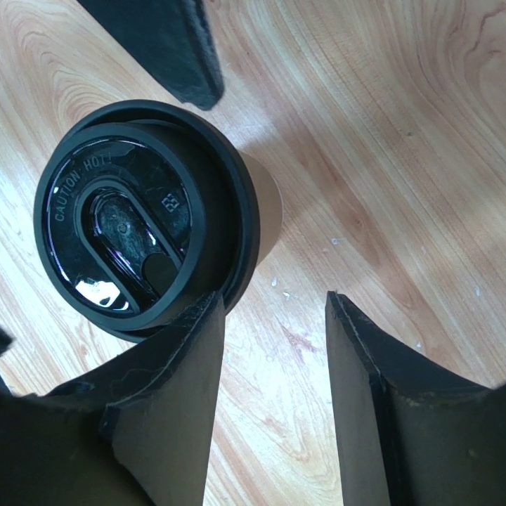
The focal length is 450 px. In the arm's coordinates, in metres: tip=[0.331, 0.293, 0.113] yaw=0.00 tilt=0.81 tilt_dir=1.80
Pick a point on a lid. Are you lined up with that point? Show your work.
Lid: at (136, 216)
Going straight down, the gripper lands at: (316, 265)
Offset right in the image: about -0.043 m
Offset up in the image: about 0.029 m
Image right, in the arm's axes = (cos(yaw), sin(yaw)) = (cos(0.00), sin(0.00)) = (1.000, 0.000)
Image up, in the arm's axes = (-sin(yaw), cos(yaw)) = (0.000, 1.000)
Move = offset right * image right + offset up * image up = -0.043 * (1.000, 0.000) + 0.029 * (0.000, 1.000) = (-0.043, 0.029) m
New position = tip + move = (0.331, 0.293) + (-0.043, 0.029) = (0.288, 0.322) m
Distance to move = sqrt((-0.043)^2 + 0.029^2) = 0.052 m
Lined up (within 0.02 m)? 0.052 >= 0.02, so no
